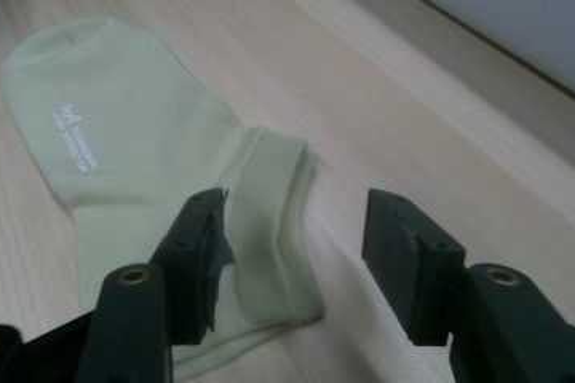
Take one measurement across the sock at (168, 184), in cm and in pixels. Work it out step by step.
Physical size: about 9.7 cm
Endpoints: (73, 218), (298, 138)
Size in pixels = sqrt((298 - 73)^2 + (218 - 138)^2) = 239 px
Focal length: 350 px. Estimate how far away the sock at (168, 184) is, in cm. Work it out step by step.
Depth = focal length * physical size / size in pixels = 350 * 9.7 / 239 = 14.2 cm
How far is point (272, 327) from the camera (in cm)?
11.4
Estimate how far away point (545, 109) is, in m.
0.152
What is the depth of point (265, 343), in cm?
11.2
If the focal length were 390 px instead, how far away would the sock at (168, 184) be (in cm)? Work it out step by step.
Depth = focal length * physical size / size in pixels = 390 * 9.7 / 239 = 15.8 cm
